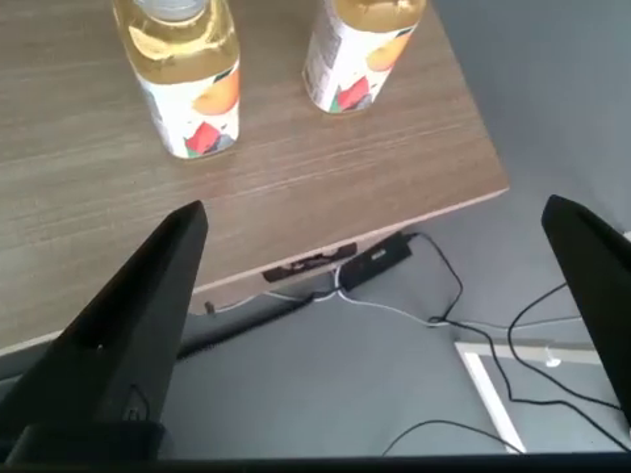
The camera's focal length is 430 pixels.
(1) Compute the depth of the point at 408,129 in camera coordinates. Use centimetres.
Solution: 42 centimetres
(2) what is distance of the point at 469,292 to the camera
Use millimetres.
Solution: 1257 millimetres
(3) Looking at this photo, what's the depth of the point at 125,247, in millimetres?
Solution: 349 millimetres
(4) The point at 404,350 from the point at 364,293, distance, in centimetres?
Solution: 19 centimetres
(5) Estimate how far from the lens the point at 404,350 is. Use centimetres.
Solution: 119 centimetres
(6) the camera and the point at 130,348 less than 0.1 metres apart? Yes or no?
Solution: yes
